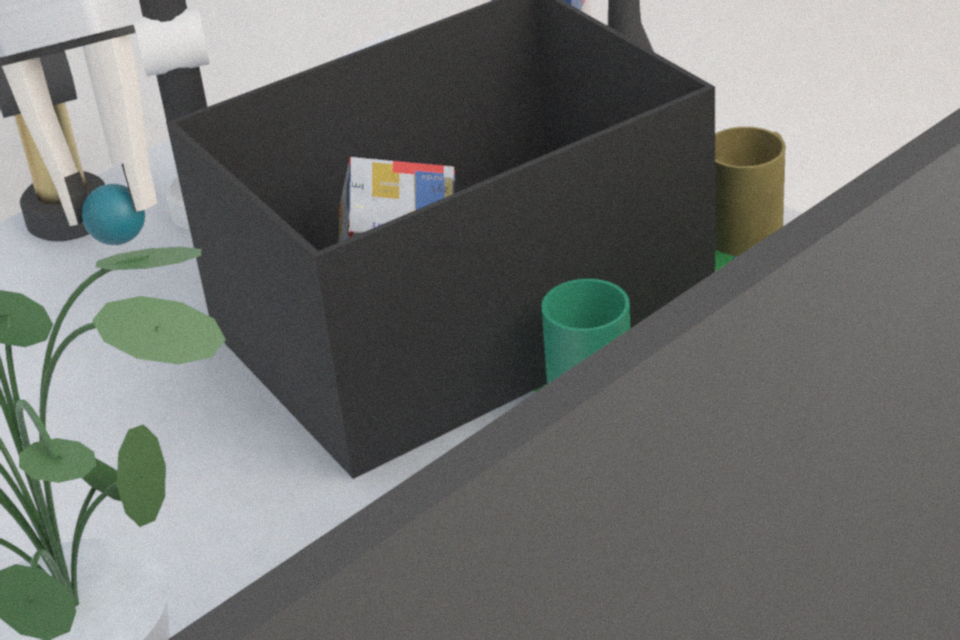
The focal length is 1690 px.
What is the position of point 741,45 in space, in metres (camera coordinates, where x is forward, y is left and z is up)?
(3.455, -0.535, 0.562)

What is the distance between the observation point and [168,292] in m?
1.609

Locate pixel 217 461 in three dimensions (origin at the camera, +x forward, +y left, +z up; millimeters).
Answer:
(1406, 219, -118)

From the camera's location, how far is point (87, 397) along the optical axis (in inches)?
58.63

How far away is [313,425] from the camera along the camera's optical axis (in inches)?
55.30

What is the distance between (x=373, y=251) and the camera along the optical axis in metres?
1.269

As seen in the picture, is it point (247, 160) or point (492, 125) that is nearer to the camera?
point (247, 160)

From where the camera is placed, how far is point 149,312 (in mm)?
898

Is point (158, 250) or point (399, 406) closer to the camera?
point (158, 250)

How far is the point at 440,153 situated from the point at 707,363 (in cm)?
86.8

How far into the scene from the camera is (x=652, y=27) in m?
3.549

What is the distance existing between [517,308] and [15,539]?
1.457 feet

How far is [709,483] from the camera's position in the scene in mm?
805

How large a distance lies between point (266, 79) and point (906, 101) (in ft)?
4.236

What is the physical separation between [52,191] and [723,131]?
66.2 cm

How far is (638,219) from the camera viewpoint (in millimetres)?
1417

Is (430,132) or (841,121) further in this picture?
(841,121)
